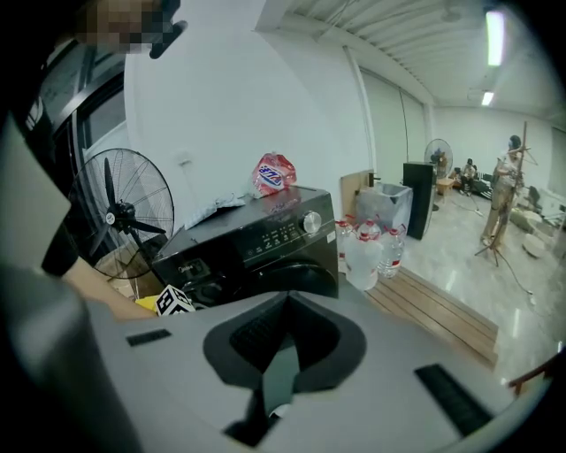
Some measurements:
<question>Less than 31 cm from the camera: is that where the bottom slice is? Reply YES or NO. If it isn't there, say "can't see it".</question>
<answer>can't see it</answer>
